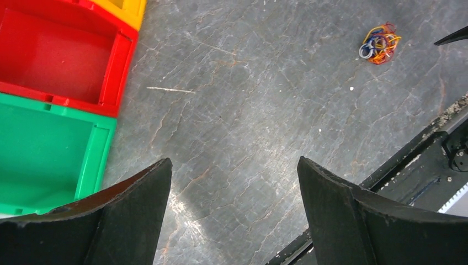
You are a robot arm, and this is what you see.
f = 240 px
(1) Determine the axial distance between the fingertips and the red bin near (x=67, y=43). Answer in millimeters. Roughly is fine. Reply in plain English.
Solution: The along-axis distance from the fingertips to the red bin works out to 222 millimeters.
(2) For the next grasp on the red bin, shift left or shift right? Reply in plain English.
Solution: With the gripper as reference, the red bin sits to the left.
